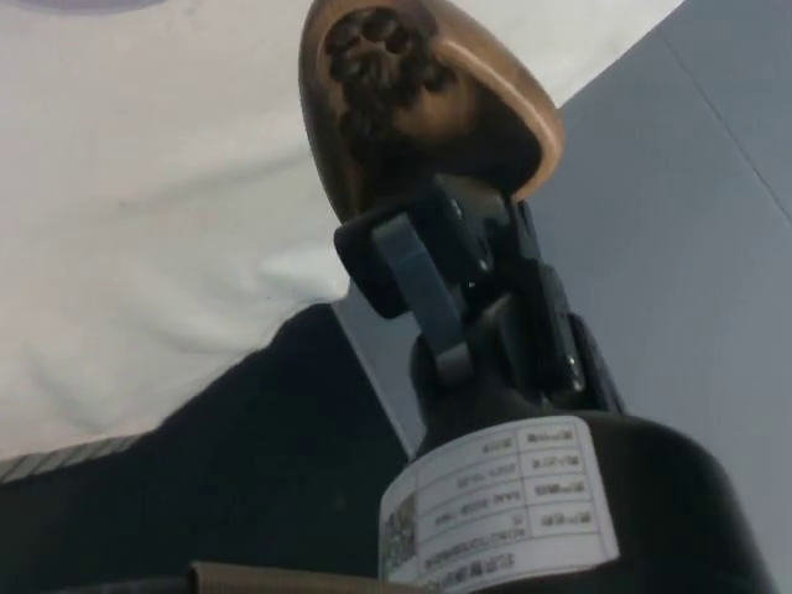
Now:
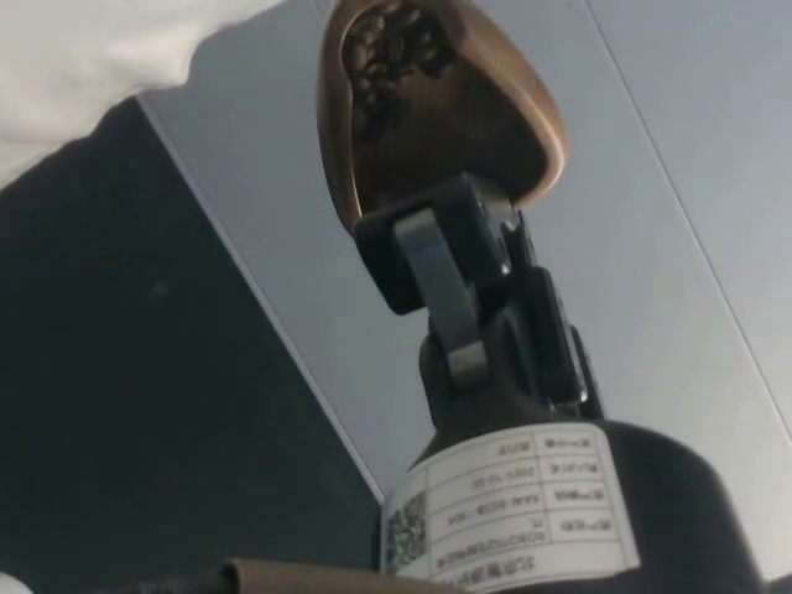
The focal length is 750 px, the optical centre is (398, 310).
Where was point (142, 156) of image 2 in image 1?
[342, 376]
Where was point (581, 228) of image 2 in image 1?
out of view
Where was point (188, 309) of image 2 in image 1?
[371, 530]
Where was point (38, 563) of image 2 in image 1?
out of view
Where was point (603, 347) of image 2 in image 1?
out of view
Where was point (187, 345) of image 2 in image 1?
[367, 569]
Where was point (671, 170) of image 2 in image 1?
out of view
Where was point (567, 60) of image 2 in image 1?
[775, 275]
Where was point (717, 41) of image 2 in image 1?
out of view
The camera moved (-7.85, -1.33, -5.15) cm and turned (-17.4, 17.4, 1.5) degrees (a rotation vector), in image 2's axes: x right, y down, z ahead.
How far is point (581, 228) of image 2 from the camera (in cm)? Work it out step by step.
Match in image 1: out of view, so can't triangulate
Depth by eye: about 137.8 cm
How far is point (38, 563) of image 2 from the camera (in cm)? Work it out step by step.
Match in image 1: out of view, so can't triangulate
Depth by eye: about 154.8 cm
